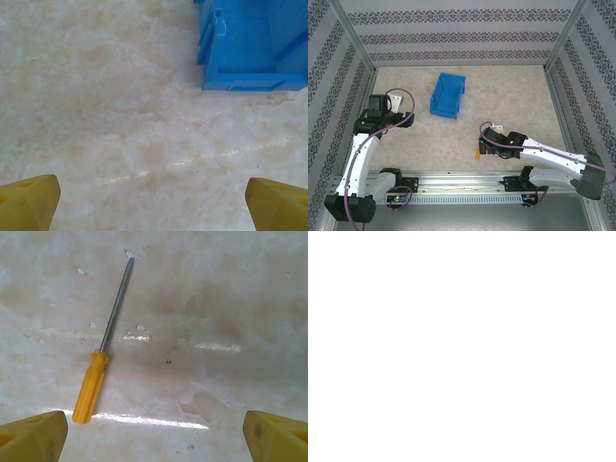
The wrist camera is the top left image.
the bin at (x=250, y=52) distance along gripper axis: 11.3 in
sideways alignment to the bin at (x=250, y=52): right by 6.9 in
